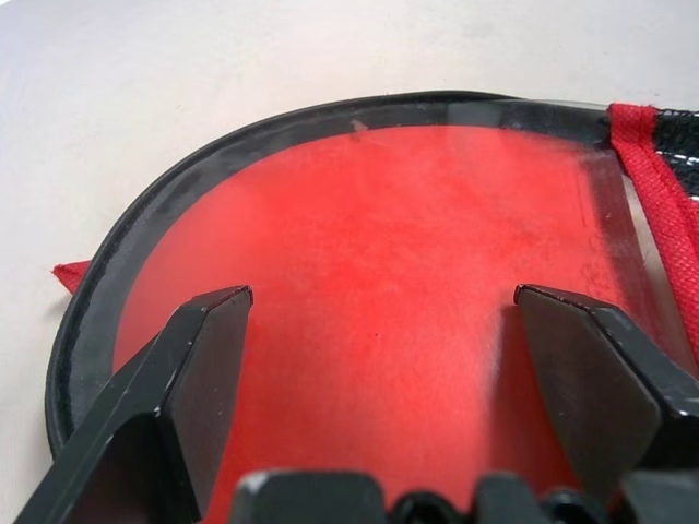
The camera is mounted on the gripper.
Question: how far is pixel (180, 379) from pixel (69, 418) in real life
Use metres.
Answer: Roughly 0.055 m

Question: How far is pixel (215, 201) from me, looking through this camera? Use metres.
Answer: Roughly 0.145 m

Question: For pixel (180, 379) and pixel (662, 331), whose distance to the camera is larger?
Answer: Pixel (662, 331)

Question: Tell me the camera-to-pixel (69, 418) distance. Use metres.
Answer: Roughly 0.096 m

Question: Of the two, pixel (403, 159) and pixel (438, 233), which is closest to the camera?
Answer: Pixel (438, 233)

